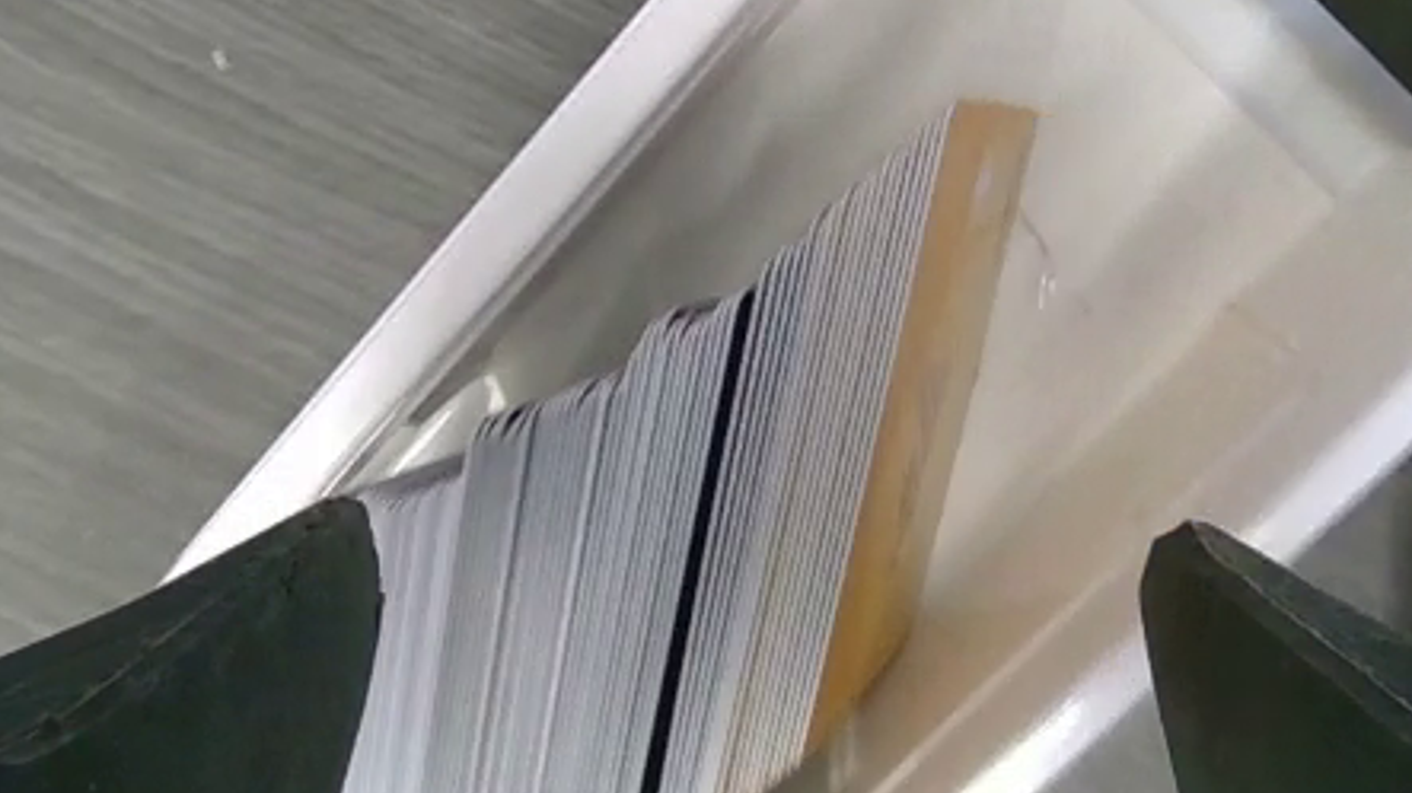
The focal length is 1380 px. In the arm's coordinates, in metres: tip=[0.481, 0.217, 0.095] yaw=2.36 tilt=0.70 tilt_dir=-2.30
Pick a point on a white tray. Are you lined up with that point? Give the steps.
White tray: pixel (1279, 285)
Going straight down, the gripper lands at: (767, 485)
Error right in the image ~ 0.074 m
Error up in the image ~ 0.020 m
Image right, in the arm's axes = (cos(yaw), sin(yaw)) = (cos(2.36), sin(2.36)) = (-0.710, 0.704)
Image up, in the arm's axes = (-sin(yaw), cos(yaw)) = (-0.704, -0.710)
Move = error right * image right + error up * image up = 0.074 * (-0.710, 0.704) + 0.020 * (-0.704, -0.710) = (-0.067, 0.038) m
Goal = tip + move = (0.481, 0.217) + (-0.067, 0.038) = (0.414, 0.255) m
Distance to move = sqrt((-0.067)**2 + 0.038**2) = 0.077 m
Lined up (within 0.02 m)? 0.077 >= 0.02, so no
